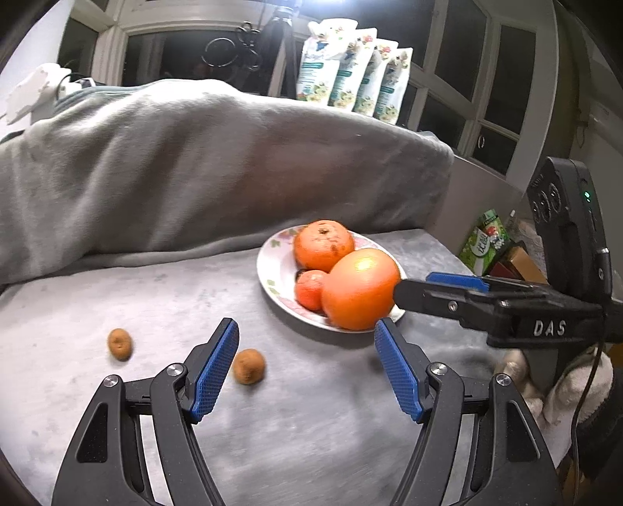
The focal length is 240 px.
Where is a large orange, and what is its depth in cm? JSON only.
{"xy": [358, 292], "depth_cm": 18.0}
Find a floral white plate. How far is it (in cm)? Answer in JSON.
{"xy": [277, 267], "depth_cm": 27.2}
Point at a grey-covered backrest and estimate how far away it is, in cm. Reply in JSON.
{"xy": [163, 171], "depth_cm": 21.4}
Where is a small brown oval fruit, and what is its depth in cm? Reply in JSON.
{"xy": [249, 364], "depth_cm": 16.8}
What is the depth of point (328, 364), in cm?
20.3
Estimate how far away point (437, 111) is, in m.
1.22
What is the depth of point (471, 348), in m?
0.23
